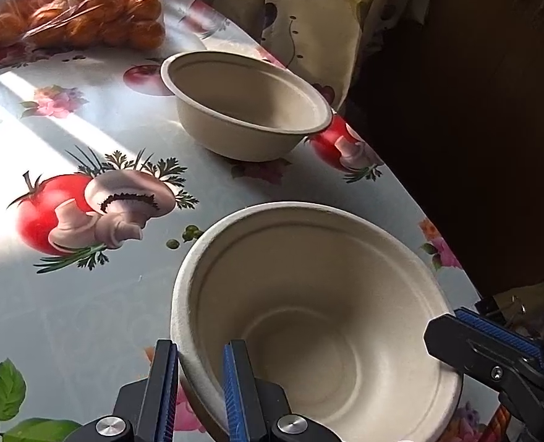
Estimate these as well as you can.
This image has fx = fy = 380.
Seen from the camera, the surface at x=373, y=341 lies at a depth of 18.9cm.
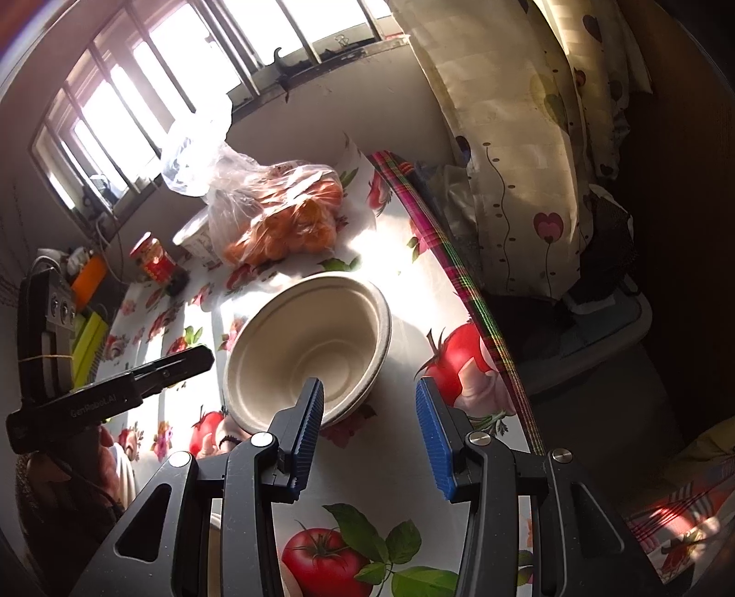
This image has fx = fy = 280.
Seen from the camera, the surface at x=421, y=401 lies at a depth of 11.0cm.
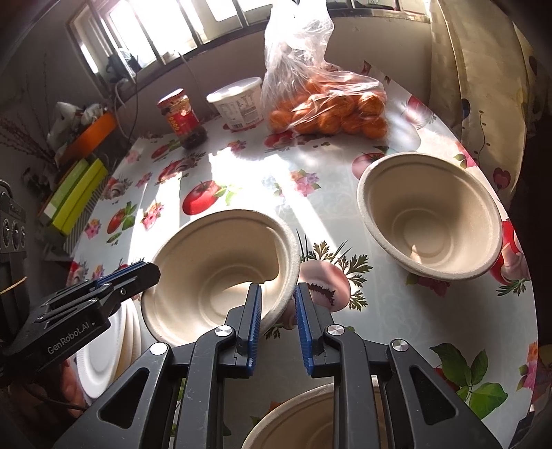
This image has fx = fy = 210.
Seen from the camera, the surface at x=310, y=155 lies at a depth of 28.0cm.
